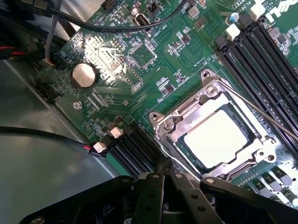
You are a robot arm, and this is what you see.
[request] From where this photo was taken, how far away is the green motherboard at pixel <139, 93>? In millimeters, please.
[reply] 160 millimeters or so.
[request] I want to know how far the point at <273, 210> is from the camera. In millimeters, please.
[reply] The point at <273, 210> sits about 76 millimeters away.
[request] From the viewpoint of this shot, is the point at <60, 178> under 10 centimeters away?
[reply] nope
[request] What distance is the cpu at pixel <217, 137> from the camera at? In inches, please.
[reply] I'd say 6 inches.
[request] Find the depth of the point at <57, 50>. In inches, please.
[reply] That's 6 inches.
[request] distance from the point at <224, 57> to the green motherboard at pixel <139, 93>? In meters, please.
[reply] Best guess: 0.07 meters.
